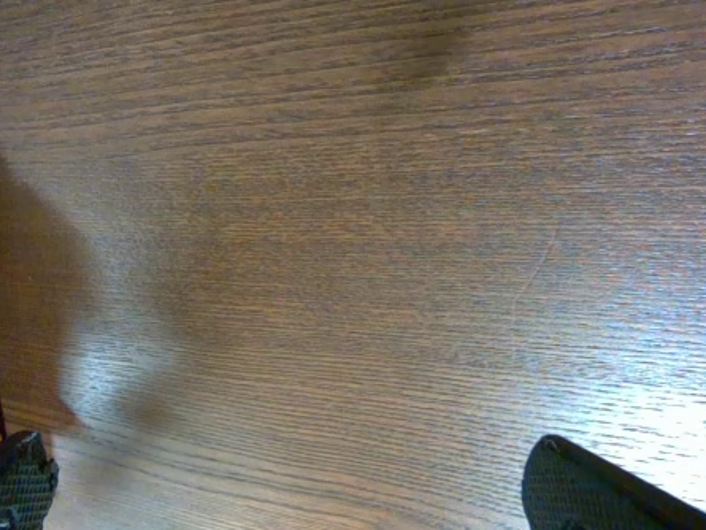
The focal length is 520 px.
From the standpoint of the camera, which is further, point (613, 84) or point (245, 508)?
point (245, 508)

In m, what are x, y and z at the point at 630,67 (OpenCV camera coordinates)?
(0.076, -0.055, 0.153)

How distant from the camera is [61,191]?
216 mm

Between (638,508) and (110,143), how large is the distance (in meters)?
0.206

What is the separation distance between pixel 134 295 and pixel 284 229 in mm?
84

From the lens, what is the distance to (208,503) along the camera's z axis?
0.835 ft

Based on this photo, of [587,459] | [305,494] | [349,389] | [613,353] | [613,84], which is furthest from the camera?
[305,494]

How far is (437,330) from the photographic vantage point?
7.56 inches

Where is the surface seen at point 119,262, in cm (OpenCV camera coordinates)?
(-10.5, -0.1, 22.0)

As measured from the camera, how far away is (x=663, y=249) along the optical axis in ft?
0.543

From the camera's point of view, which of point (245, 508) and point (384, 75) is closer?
point (384, 75)

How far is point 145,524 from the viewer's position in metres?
0.275

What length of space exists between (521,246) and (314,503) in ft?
0.488

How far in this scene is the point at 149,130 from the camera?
0.195 metres

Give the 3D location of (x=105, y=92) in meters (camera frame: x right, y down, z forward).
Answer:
(-0.099, -0.069, 0.195)

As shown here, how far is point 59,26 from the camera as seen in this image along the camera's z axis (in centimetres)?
19.1

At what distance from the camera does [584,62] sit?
0.155 metres

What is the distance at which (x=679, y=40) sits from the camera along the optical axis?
0.148 m

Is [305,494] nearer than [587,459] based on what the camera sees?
No

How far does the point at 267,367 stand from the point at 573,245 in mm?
125

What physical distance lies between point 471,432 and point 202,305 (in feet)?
0.393

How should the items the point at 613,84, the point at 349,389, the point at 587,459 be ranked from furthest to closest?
the point at 349,389, the point at 613,84, the point at 587,459

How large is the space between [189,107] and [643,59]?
0.475 feet
